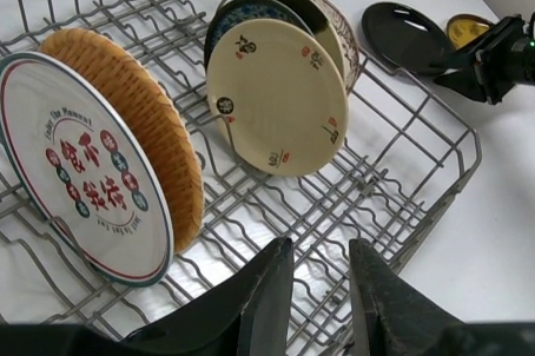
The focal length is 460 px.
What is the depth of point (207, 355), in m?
0.060
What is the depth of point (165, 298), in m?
0.383
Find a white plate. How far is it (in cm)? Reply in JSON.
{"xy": [80, 164], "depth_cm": 32.3}
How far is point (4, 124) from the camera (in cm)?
33.8
